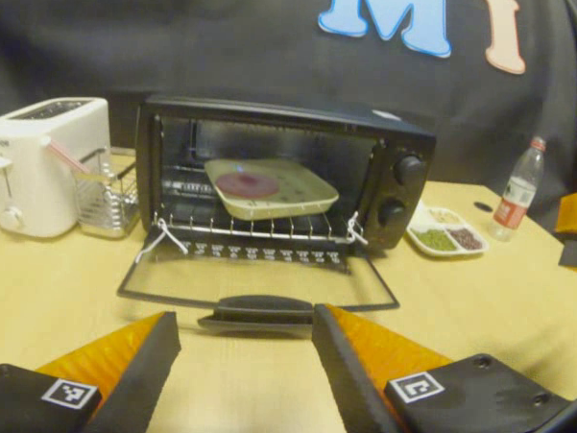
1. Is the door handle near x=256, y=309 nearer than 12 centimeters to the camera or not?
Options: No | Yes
No
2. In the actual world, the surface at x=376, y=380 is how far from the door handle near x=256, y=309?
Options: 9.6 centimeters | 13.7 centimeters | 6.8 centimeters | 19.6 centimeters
19.6 centimeters
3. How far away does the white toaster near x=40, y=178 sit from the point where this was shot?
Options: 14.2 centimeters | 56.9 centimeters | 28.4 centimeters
28.4 centimeters
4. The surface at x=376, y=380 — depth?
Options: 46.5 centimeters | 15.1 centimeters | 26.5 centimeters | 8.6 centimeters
8.6 centimeters
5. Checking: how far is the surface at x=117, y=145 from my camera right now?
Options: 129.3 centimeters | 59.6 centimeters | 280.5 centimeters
59.6 centimeters
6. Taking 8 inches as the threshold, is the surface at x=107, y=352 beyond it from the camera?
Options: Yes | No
No
